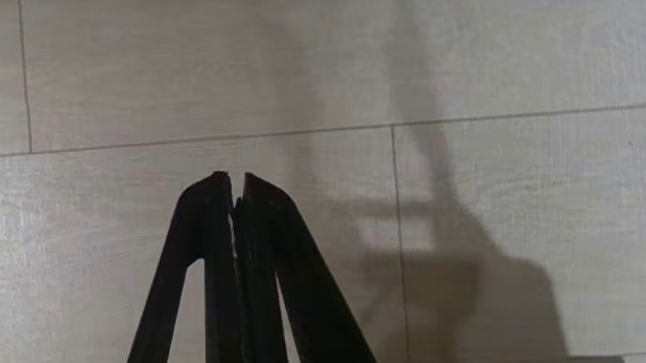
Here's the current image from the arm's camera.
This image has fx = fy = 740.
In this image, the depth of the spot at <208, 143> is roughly 58.5 cm.
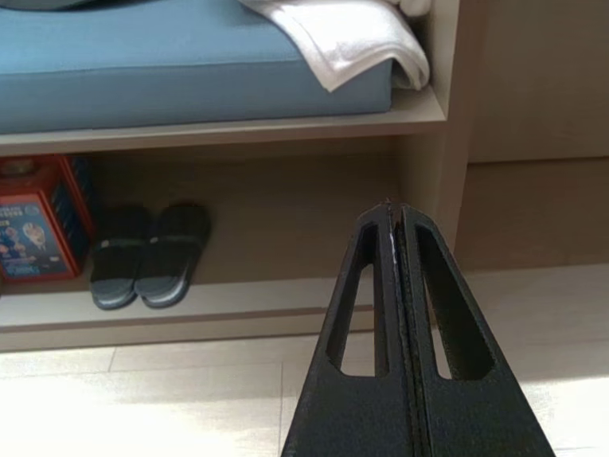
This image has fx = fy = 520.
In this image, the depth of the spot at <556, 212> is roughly 115.8 cm.
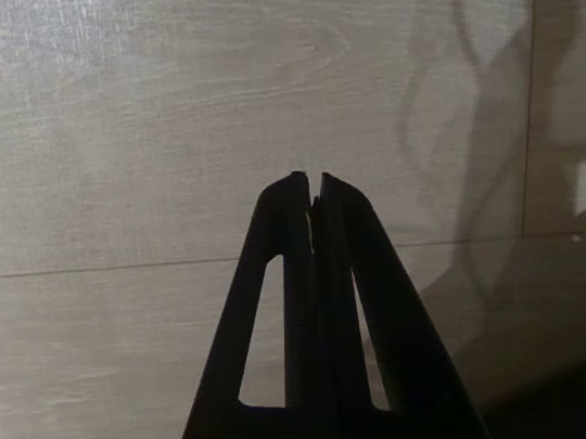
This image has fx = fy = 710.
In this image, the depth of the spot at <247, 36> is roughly 44.0 cm.
